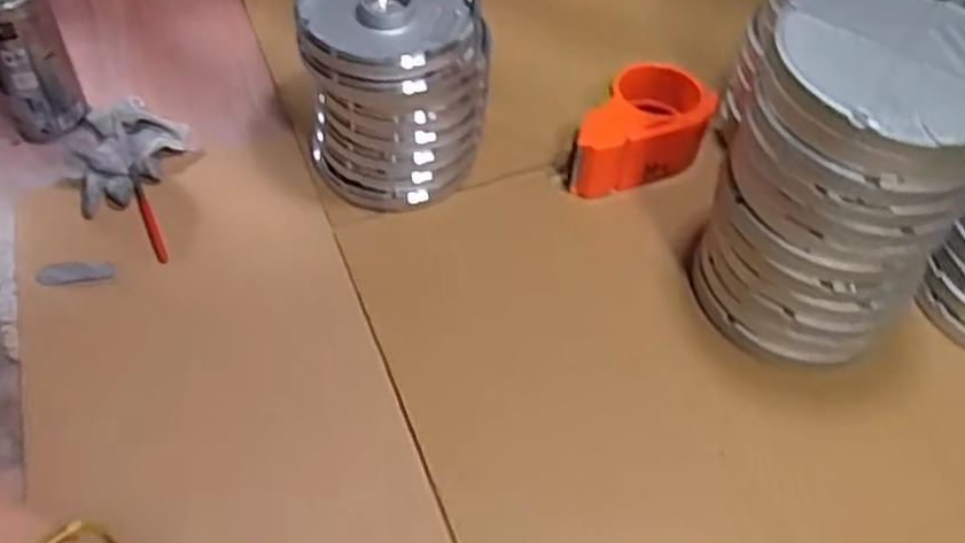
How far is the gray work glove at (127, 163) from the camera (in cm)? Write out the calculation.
Edge pixels: (68, 168), (187, 129)
Actual size ~ 10.5 cm
Apparent size = sqrt((187 - 68)**2 + (168 - 129)**2) = 125 px
Focal length ~ 860 px
Depth = focal length * actual size / apparent size = 860 * 10.5 / 125 = 72.2 cm
